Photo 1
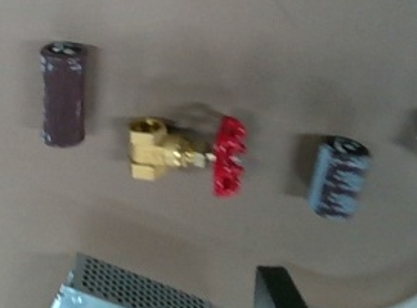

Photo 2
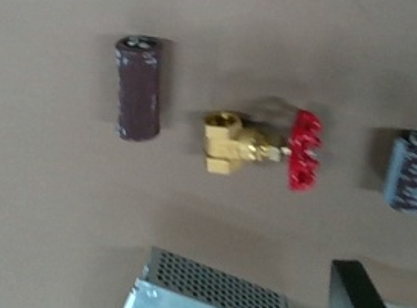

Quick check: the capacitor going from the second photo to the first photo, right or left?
left
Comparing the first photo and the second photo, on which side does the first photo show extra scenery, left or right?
right
